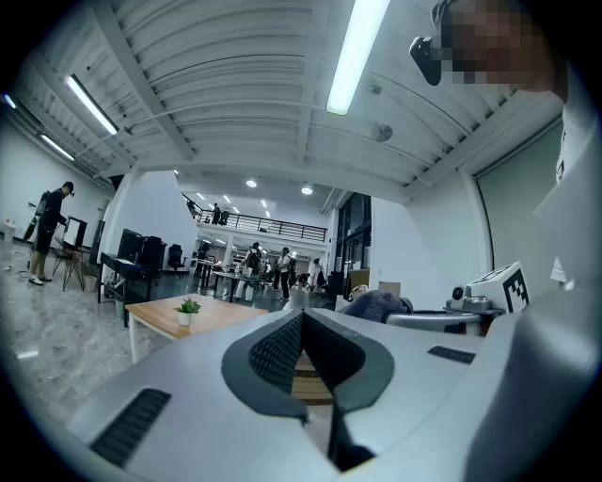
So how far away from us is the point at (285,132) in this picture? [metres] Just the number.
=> 1.58
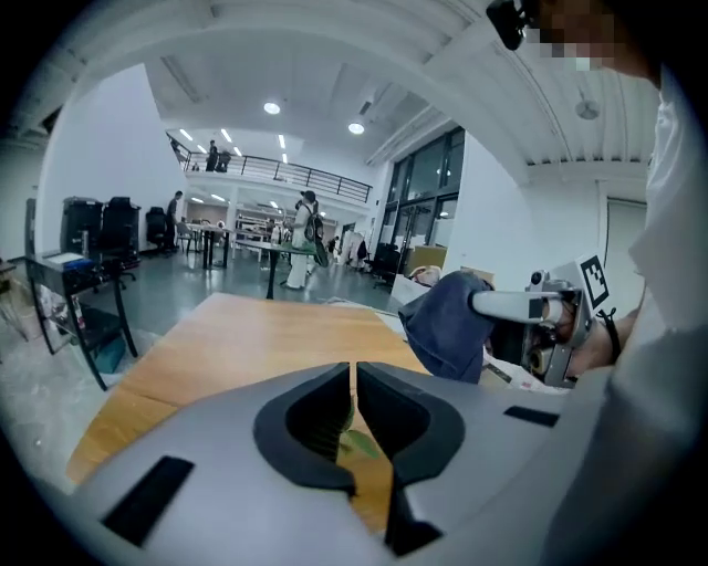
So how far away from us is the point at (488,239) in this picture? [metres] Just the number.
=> 2.25
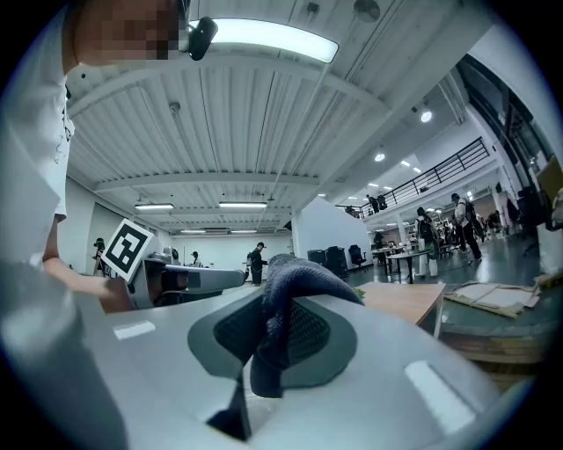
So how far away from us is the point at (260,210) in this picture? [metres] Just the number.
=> 4.52
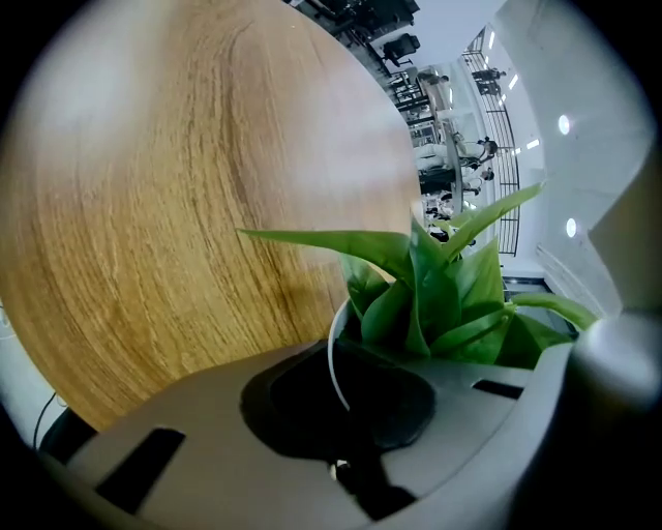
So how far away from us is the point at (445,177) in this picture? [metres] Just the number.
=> 1.09
